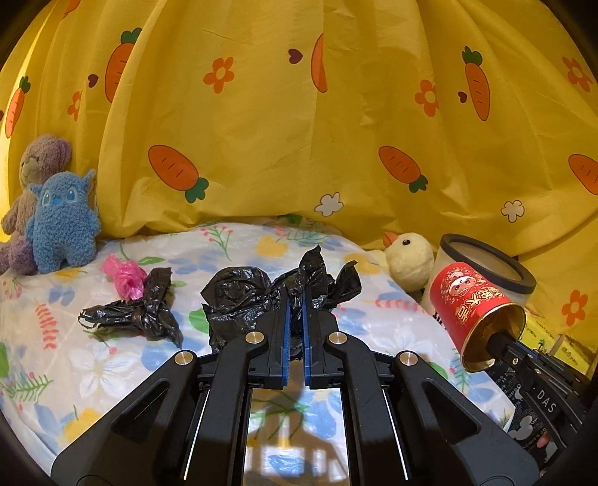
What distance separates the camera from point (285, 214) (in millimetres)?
554

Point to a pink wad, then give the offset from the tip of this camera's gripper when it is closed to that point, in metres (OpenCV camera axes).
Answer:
[126,277], offset (-0.238, 0.020, 0.123)

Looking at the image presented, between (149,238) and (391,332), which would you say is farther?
(149,238)

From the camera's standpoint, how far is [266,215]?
0.512 meters

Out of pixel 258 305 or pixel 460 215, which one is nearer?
pixel 258 305

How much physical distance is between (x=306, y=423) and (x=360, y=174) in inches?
20.35

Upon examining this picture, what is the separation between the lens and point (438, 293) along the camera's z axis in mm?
159

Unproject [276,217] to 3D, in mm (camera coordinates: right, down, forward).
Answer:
(-47, -50, 548)

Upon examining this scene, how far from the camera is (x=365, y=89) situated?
45.8cm

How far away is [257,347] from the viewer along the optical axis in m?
0.068

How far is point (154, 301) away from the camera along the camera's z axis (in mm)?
239

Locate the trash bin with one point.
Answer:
(497,273)

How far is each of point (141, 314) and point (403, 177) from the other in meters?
0.654

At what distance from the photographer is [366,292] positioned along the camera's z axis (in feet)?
1.235

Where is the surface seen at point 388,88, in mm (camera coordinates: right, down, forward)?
(219, -354, 422)

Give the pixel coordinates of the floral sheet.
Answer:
(93,366)

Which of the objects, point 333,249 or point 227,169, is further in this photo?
point 333,249

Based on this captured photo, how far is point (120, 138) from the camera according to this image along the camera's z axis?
28.8 cm

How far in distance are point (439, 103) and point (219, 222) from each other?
1.934ft

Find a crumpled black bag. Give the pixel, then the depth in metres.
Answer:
(261,295), 0.148 metres

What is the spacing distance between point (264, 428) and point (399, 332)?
228 mm
